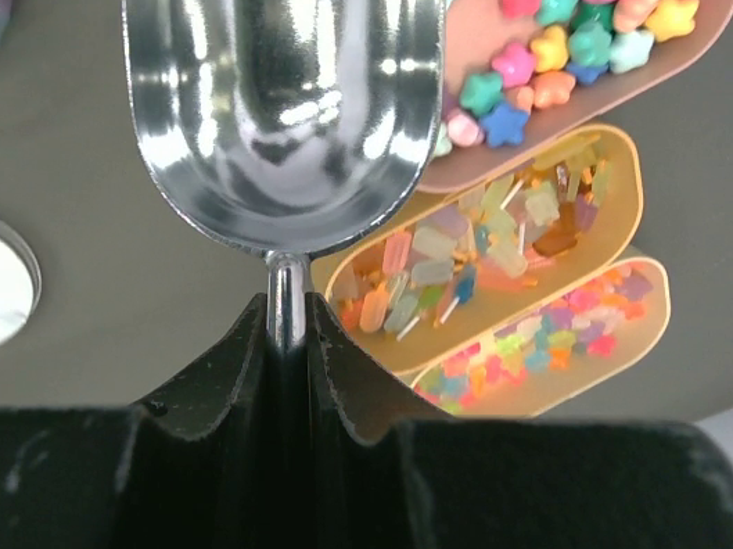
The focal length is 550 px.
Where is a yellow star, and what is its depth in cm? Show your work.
Pixel: (671, 21)
Edges: (650, 16), (694, 22)
Span in pixels = √((694 - 650)² + (22 - 16)²) = 44 px
Physical span ≈ 2.1 cm
Distance from the camera = focal length · physical span / span in pixels = 550 · 2.1 / 44 = 26.2 cm
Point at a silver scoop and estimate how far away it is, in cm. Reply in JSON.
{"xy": [286, 11], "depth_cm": 10.0}
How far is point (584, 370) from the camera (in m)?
0.387
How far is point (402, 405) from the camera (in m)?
0.078
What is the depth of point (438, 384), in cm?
38.5
